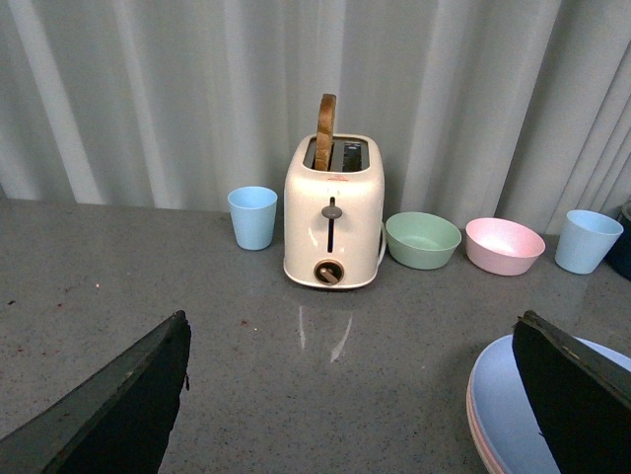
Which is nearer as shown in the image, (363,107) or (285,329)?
(285,329)

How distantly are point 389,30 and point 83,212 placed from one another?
2.114ft

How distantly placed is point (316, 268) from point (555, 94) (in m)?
0.462

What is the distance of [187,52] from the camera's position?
0.629 m

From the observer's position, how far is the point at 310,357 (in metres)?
0.460

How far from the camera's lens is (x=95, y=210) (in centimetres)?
77.0

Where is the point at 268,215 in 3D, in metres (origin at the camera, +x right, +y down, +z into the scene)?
(-0.074, -0.043, 0.626)

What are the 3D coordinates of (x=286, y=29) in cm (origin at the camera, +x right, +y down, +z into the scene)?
(-4.4, -32.6, 59.7)

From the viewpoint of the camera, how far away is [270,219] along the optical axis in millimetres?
633

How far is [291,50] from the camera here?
24.24 inches

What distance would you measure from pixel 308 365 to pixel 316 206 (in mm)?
187

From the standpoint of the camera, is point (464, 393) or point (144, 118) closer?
point (464, 393)

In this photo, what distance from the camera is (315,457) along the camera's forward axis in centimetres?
35.7

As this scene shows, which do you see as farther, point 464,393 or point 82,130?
point 82,130

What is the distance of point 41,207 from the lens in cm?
77.6

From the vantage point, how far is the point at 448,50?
1.907 ft

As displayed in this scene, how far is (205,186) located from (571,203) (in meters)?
0.669
